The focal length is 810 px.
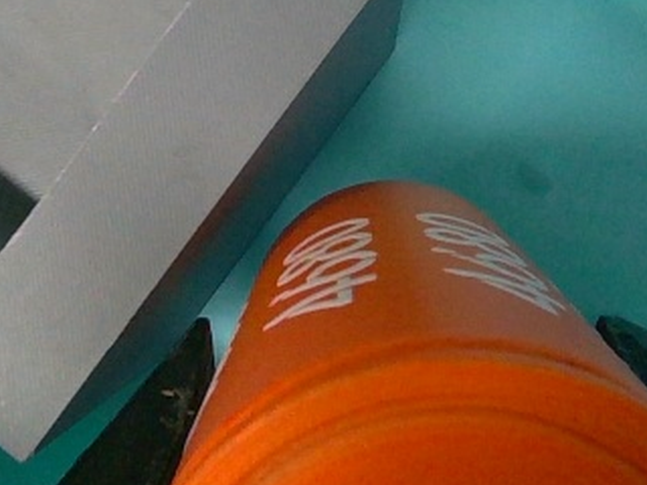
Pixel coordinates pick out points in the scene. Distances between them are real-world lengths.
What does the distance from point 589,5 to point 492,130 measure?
0.119ft

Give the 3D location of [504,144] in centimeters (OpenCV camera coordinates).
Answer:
(4.1, -2.3, 18.2)

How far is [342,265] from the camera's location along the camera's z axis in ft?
0.290

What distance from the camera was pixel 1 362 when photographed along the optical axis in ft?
0.360

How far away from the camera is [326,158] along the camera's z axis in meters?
0.185

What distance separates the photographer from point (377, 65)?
0.171 m

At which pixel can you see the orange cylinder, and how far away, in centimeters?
(447, 459), 5.8 centimeters

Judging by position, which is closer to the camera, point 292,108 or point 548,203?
point 292,108

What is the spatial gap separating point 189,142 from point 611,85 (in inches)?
4.45

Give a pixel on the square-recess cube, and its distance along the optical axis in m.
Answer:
(15,33), 0.122 m

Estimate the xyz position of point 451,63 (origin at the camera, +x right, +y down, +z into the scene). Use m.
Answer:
(0.029, -0.041, 0.182)

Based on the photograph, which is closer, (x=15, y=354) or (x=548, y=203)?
(x=15, y=354)

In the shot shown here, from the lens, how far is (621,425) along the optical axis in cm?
5.9

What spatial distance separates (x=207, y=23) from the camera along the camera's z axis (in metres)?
0.106

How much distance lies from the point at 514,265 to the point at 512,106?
0.094m

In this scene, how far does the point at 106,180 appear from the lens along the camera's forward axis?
10.8cm

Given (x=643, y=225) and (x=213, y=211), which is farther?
(x=643, y=225)

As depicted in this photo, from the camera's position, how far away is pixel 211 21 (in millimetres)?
106
